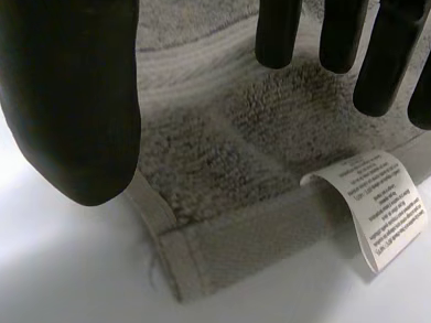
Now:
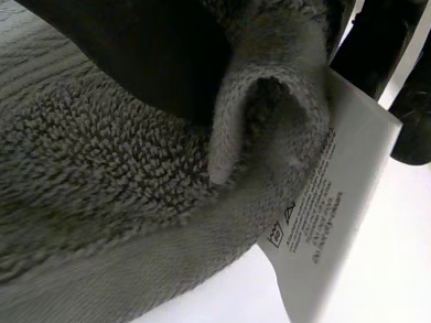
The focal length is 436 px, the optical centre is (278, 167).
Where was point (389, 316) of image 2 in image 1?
out of view
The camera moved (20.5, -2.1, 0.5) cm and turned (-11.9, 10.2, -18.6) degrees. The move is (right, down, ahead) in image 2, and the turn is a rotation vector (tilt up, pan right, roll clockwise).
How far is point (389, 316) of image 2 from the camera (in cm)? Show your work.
In image 1: out of view, so can't triangulate
Depth ~ 42.9 cm
